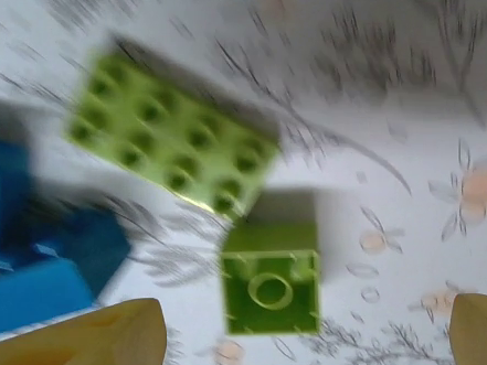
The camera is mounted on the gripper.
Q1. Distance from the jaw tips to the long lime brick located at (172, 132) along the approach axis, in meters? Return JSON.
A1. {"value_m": 0.055}

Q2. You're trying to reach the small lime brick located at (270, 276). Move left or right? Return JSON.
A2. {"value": "left"}

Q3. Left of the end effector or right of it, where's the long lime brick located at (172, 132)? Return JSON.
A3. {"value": "left"}

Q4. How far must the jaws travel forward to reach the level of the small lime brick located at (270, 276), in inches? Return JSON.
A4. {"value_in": 1.5}

